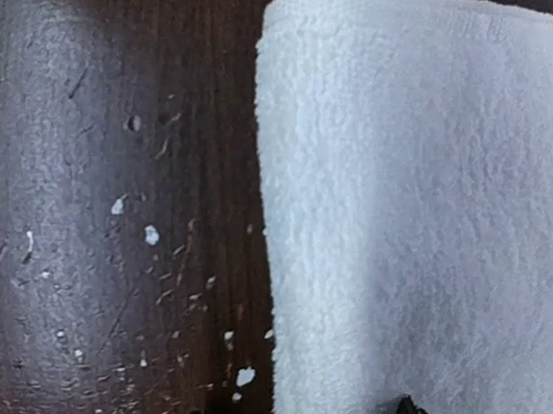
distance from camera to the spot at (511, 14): 0.099 meters.
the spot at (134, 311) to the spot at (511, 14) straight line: 0.124 meters.
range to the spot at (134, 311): 0.095 meters.
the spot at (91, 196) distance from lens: 0.092 meters.
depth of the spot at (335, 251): 0.097 meters.
